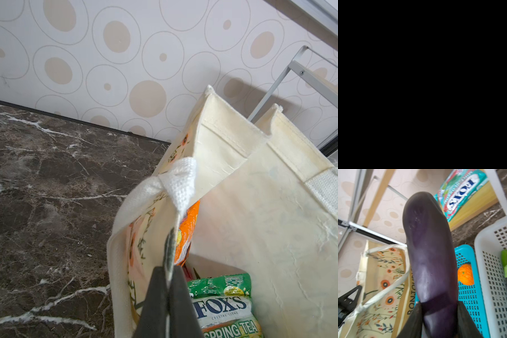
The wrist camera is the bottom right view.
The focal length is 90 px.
(1) how much deeper in the frame is point (349, 265) than point (377, 255)
Solution: 17.2 inches
(2) how much deeper in the frame is point (441, 200) than the eggplant near (429, 245)
Solution: 8.2 inches
(3) how much deeper in the frame is point (367, 249) than point (429, 198)
Solution: 10.9 inches
(4) how much deeper in the frame is point (359, 226) than point (432, 261)
Solution: 31.0 inches
(5) Calculate the distance from the eggplant near (429, 245) to point (429, 198).
Solution: 1.6 inches
(6) How far is point (349, 265) to point (377, 255)?
Solution: 22.7 inches
(7) Calculate the distance from point (432, 261) to point (441, 200).
Solution: 10.6 inches
(8) Checking: how far is point (359, 226) from point (367, 249)?
Solution: 24.5 inches
